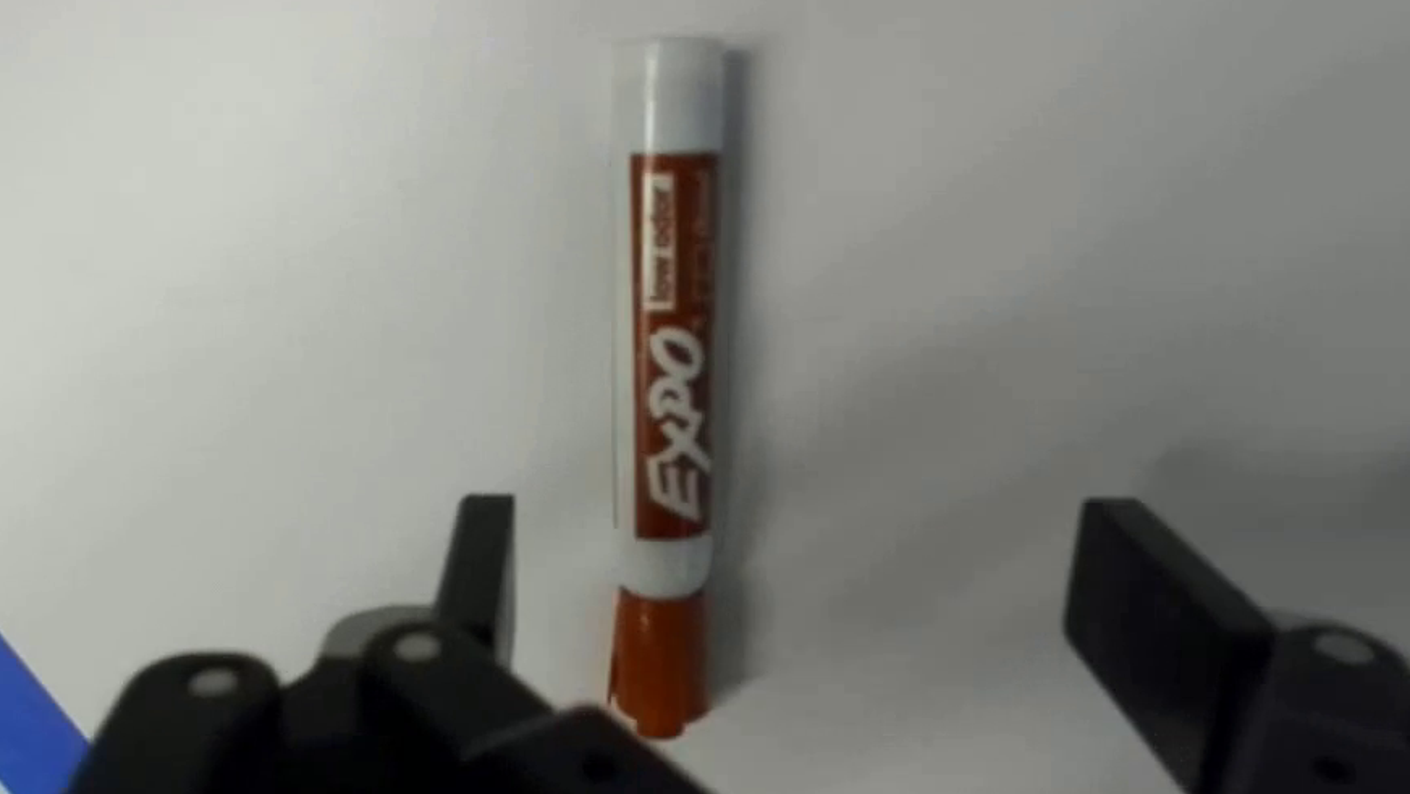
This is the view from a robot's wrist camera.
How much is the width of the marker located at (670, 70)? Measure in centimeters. Maybe 1.6 cm.
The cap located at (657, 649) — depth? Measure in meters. It's roughly 0.213 m from the lens.
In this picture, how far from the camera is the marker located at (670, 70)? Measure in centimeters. Somewhere near 19.2 cm.
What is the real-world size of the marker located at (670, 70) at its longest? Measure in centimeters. Best guess, 12.2 cm.
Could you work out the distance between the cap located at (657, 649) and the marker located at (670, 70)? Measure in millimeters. ~100 mm
